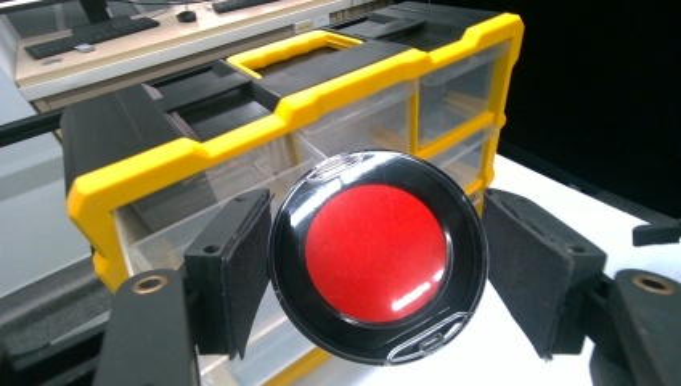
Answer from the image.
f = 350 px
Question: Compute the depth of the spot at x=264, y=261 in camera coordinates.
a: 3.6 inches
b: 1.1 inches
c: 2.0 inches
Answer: a

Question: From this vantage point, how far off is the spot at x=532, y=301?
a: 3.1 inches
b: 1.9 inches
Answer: a

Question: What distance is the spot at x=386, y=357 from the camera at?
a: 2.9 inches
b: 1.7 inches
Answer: a

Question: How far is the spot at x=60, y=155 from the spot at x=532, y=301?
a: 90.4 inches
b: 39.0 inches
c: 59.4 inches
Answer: c

